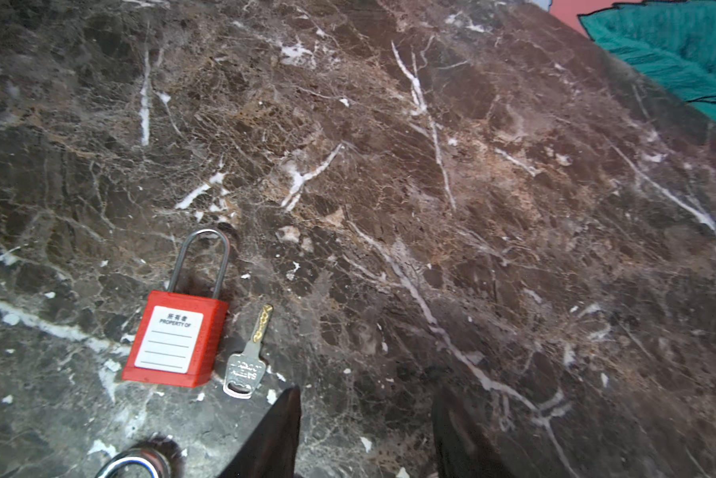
1. Robot gripper question: is the red short-shackled padlock located at column 176, row 339 within 25cm of the fingertips in a straight line?
1. No
2. Yes
2. Yes
2. Is the flat silver key located at column 246, row 367 positioned right of where the gripper is?
1. No
2. Yes
1. No
